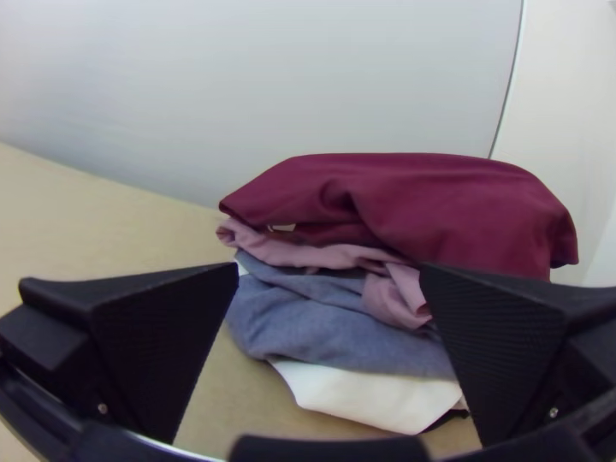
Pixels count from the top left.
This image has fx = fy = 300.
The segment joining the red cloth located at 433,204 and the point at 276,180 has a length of 16cm.
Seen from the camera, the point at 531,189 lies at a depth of 17cm.
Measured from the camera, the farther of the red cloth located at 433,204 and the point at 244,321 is the point at 244,321.
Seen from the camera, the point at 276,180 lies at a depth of 29cm.
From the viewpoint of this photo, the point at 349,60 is 52cm away.
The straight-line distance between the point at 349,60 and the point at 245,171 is 32cm.
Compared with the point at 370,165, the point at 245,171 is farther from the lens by 34cm.
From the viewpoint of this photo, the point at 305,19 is 47cm away.
